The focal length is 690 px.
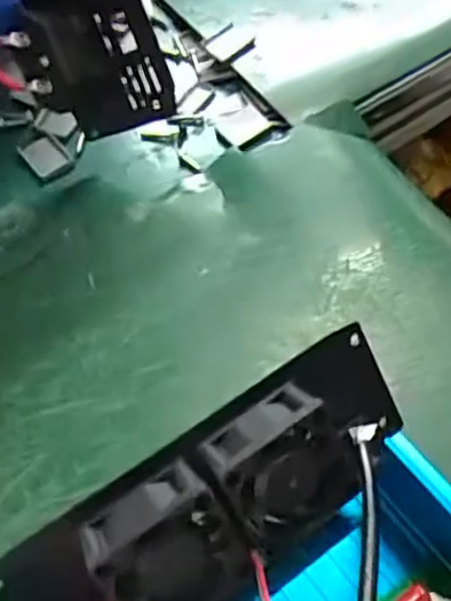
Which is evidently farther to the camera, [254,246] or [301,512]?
[254,246]

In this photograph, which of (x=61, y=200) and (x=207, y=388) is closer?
(x=207, y=388)

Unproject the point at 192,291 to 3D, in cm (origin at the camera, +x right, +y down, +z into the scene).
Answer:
(-1.3, -0.3, 29.6)

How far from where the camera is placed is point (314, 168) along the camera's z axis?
1.064ft

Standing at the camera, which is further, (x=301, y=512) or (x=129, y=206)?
(x=129, y=206)

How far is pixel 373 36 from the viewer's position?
1.390 ft

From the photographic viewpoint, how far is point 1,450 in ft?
0.870

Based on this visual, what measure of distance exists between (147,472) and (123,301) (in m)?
0.105

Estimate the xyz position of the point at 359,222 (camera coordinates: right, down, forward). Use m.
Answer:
(0.061, -0.034, 0.310)

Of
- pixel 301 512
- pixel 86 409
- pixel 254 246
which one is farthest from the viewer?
pixel 254 246

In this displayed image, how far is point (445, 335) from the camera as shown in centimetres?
28.6

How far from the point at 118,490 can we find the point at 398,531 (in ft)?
0.308

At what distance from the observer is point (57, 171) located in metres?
0.335

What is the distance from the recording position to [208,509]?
0.196 meters

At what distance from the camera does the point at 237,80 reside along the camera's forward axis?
1.171ft

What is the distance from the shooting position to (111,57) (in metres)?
0.307

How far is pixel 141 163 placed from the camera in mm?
340

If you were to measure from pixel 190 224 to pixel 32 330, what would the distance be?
82 millimetres

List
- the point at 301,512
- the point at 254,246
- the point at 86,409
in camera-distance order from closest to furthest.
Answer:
the point at 301,512, the point at 86,409, the point at 254,246

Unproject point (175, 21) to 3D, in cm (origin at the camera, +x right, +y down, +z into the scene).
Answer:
(-2.6, -14.8, 38.2)

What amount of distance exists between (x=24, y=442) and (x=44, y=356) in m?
0.036

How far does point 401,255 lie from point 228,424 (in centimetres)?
12.9

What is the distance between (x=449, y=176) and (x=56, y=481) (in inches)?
35.43
